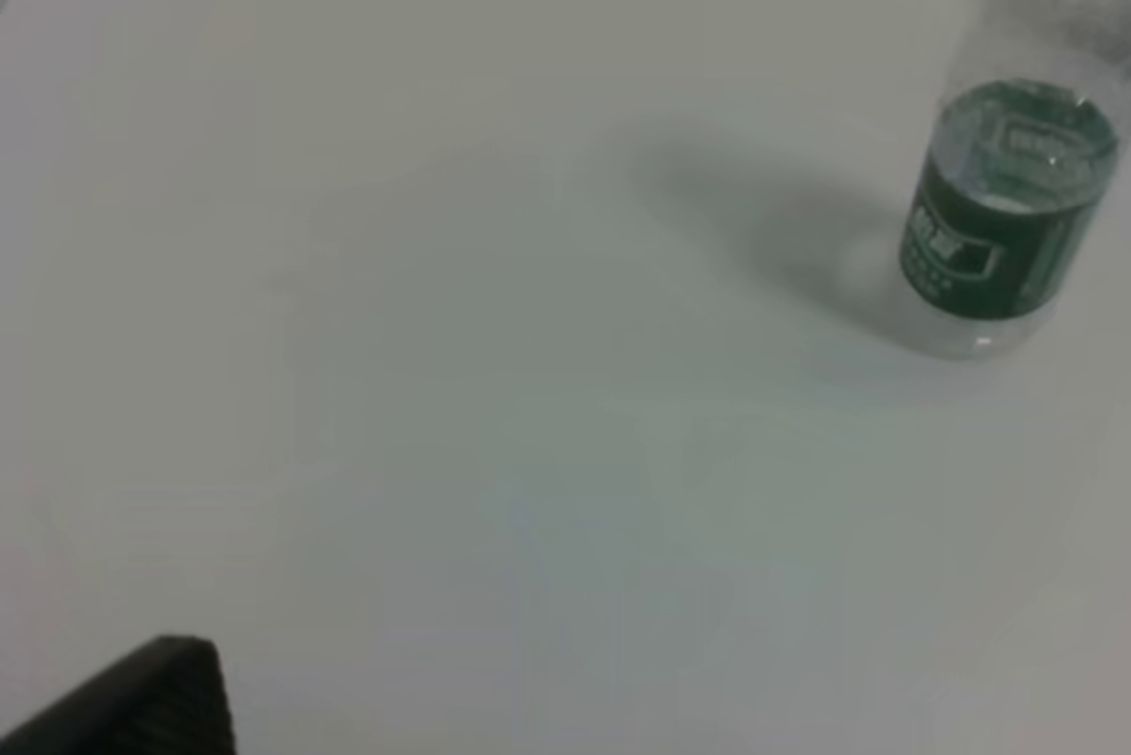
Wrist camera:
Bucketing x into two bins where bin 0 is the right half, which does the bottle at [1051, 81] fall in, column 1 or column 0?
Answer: column 0
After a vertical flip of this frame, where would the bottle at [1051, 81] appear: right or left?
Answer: right
